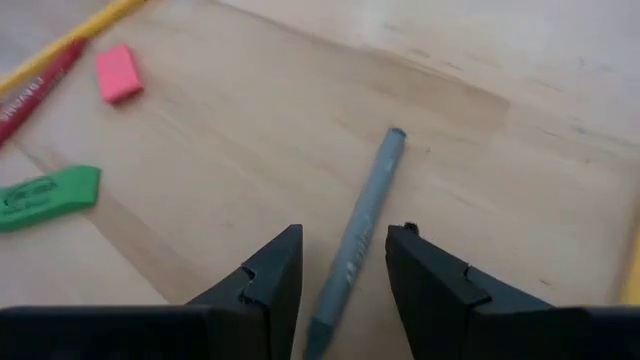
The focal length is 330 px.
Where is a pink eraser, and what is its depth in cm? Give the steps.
Location: (118, 72)
Edges: (98, 82), (137, 65)
Size in pixels = √((137 − 98)² + (82 − 65)²) = 43 px
True size ≈ 2.2 cm
Depth = focal length × true size / size in pixels = 330 × 2.2 / 43 = 16.9 cm
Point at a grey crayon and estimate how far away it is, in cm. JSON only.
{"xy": [368, 205], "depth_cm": 11.4}
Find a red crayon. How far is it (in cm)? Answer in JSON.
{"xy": [30, 90], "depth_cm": 18.5}
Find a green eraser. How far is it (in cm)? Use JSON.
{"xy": [45, 196], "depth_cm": 13.9}
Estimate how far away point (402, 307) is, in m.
0.09
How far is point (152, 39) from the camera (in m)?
0.19
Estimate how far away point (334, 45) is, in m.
0.16
